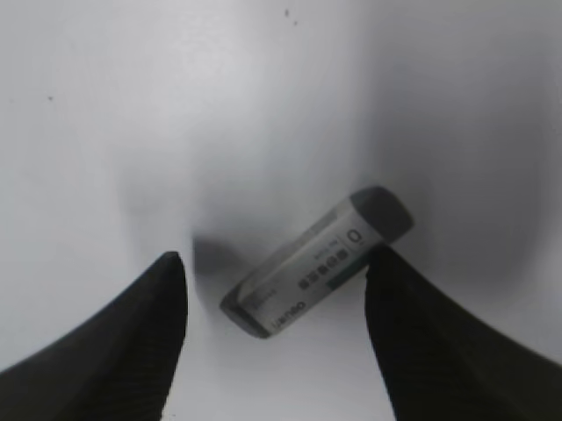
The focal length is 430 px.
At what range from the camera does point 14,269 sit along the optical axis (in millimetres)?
129

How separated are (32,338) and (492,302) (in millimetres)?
143

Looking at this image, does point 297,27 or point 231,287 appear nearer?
point 297,27

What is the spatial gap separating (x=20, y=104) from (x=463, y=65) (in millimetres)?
111

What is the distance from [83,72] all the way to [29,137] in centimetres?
2.4

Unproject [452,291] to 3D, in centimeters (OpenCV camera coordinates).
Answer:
(5.0, 2.9, 12.9)

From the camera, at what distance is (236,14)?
0.334 feet

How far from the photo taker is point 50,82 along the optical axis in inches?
4.27

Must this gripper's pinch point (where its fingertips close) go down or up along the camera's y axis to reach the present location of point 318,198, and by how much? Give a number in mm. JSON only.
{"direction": "up", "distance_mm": 24}

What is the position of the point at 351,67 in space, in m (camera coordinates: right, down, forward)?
(0.017, -0.031, 0.105)

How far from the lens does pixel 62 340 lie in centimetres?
7.7

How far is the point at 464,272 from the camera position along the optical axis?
4.96 inches

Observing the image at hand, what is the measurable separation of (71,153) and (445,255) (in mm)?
107

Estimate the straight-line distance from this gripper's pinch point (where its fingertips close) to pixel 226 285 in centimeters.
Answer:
1.8

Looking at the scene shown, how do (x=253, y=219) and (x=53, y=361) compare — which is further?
(x=253, y=219)

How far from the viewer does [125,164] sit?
11.6 cm

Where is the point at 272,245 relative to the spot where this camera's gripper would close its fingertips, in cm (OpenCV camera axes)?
(-0.2, -1.1, 0.3)

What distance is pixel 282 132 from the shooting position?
4.40 inches

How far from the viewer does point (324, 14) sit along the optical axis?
10.1 centimetres

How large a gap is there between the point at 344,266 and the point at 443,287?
0.034 metres

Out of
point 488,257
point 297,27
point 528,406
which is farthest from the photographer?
point 488,257

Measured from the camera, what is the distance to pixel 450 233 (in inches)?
4.78

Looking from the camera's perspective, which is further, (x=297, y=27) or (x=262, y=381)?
(x=262, y=381)

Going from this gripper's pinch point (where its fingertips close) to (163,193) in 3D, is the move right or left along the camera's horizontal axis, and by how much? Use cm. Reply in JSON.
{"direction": "left", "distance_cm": 3.2}

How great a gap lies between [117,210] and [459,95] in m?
0.095

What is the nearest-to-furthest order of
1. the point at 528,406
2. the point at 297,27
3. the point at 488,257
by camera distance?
the point at 528,406 < the point at 297,27 < the point at 488,257

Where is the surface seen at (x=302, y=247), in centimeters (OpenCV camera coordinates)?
(0.6, 1.5, 12.0)
